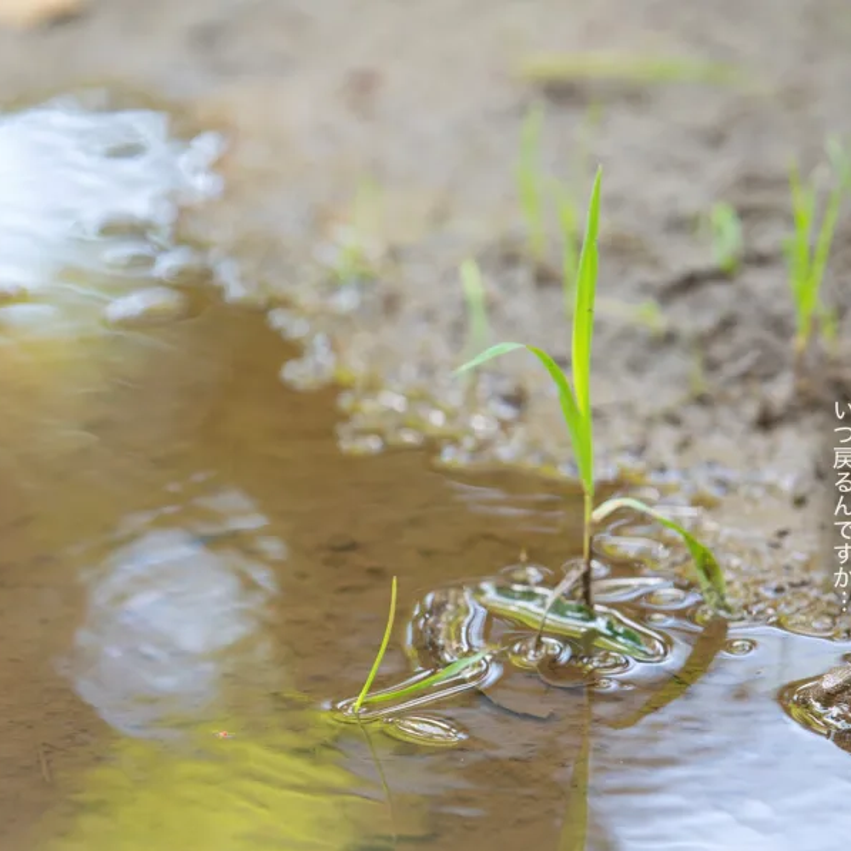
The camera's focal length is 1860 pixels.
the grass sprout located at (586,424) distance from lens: 411 millimeters
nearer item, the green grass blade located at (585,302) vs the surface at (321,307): the green grass blade located at (585,302)
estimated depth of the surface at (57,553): 450 millimeters
